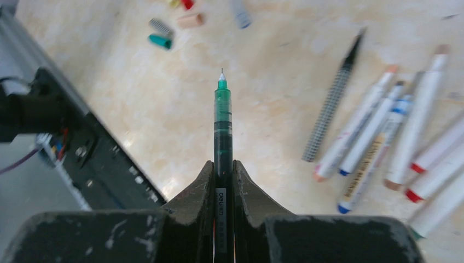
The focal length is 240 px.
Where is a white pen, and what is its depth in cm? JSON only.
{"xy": [329, 163], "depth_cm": 20.4}
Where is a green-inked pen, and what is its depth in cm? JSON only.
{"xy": [222, 106], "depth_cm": 12.5}
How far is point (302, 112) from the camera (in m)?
0.222
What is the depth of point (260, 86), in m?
0.240
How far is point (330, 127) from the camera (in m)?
0.211
